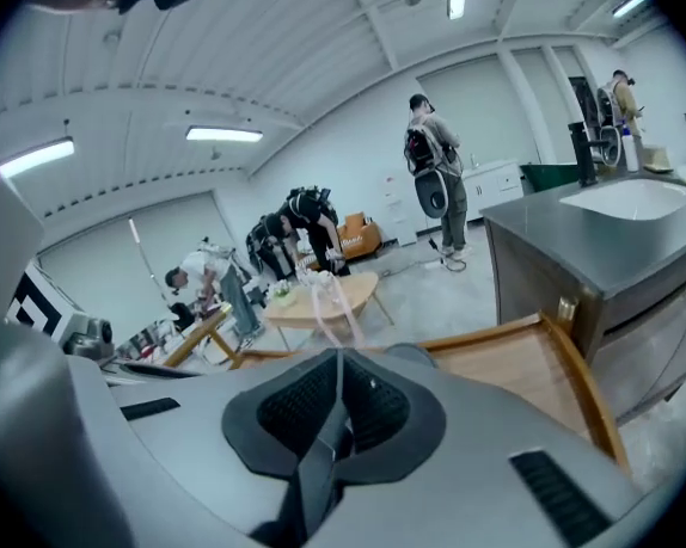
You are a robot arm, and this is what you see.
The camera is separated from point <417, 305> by 1.41 metres.
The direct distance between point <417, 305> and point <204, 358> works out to 2.63 metres.
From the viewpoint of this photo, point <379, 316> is 1.50 metres away.
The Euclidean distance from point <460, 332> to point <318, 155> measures 3.45 metres.
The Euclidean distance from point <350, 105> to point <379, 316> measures 3.31 metres.
